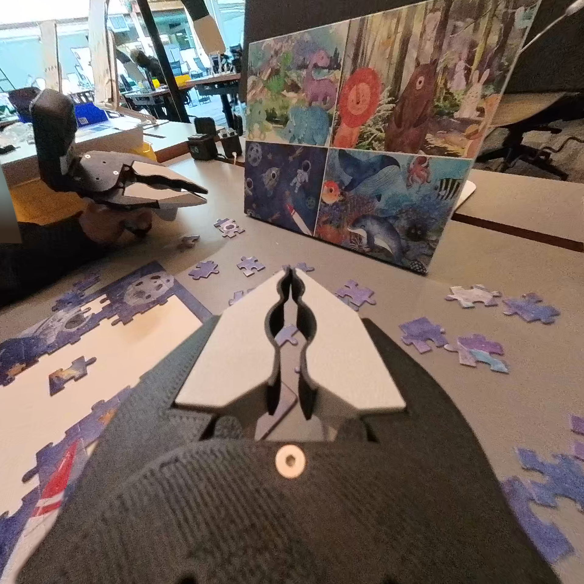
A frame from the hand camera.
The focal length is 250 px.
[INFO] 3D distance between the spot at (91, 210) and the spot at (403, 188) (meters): 0.409
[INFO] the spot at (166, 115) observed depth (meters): 3.970
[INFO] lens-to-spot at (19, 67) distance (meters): 4.001
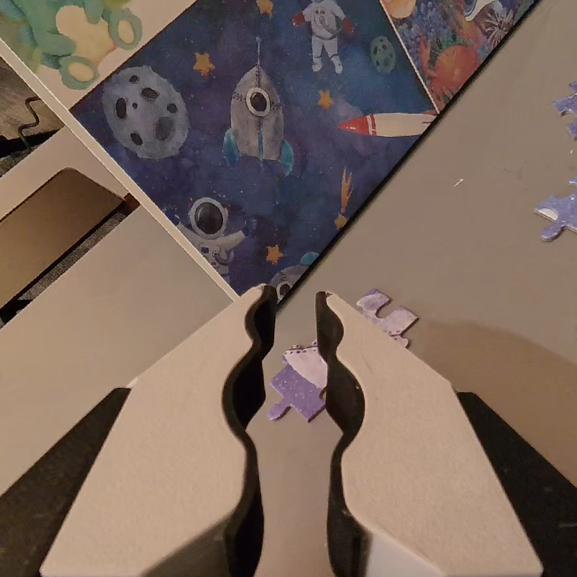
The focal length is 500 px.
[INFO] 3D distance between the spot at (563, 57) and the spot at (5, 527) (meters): 0.318
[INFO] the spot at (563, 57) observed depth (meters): 0.275
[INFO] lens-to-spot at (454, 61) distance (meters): 0.280
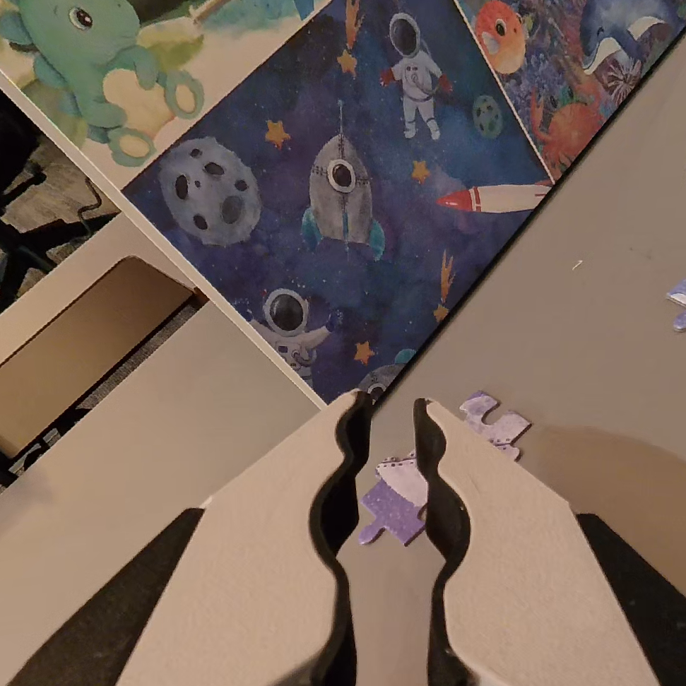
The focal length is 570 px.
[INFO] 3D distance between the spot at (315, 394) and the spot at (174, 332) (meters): 0.154
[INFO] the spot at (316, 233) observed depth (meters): 0.219
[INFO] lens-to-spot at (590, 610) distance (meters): 0.069
